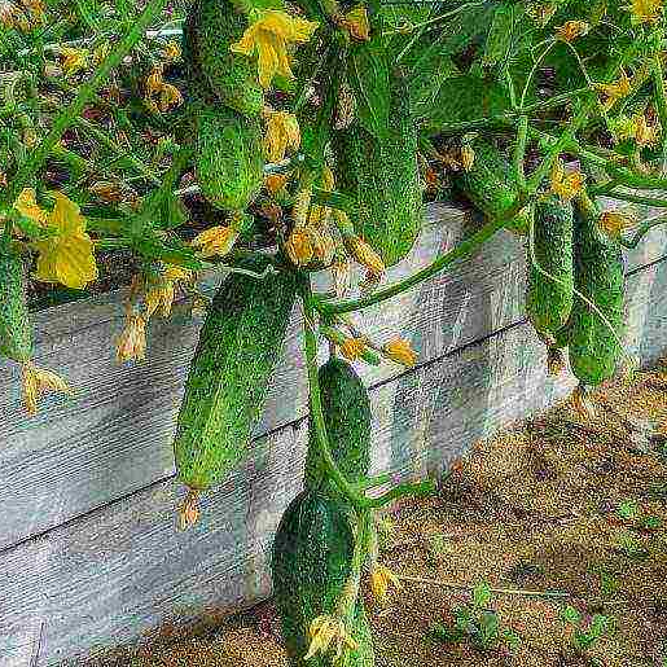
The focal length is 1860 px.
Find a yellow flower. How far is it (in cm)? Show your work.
Position in the image: (65, 248)
Endpoints: (61, 193), (69, 286)
Size in the image = sqrt((69 - 61)**2 + (286 - 193)**2) = 93 px
Physical size ~ 4.3 cm
Distance from the camera = focal length * physical size / size in the image = 1860 * 4.3 / 93 = 86.0 cm
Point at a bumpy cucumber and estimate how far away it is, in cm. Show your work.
Position in the image: (231, 374)
Endpoints: (192, 488), (264, 266)
Size in the image = sqrt((264 - 192)**2 + (488 - 266)**2) = 233 px
Physical size ~ 13.1 cm
Distance from the camera = focal length * physical size / size in the image = 1860 * 13.1 / 233 = 104.6 cm
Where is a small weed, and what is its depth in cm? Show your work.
Position in the image: (477, 624)
Endpoints: (434, 624), (517, 635)
Size in the image = sqrt((517 - 434)**2 + (635 - 624)**2) = 84 px
Physical size ~ 5.6 cm
Distance from the camera = focal length * physical size / size in the image = 1860 * 5.6 / 84 = 124.0 cm
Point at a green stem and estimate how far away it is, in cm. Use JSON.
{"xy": [105, 70], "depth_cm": 82.1}
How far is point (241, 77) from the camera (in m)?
0.805
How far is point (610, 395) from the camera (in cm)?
154.0
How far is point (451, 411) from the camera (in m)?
1.379
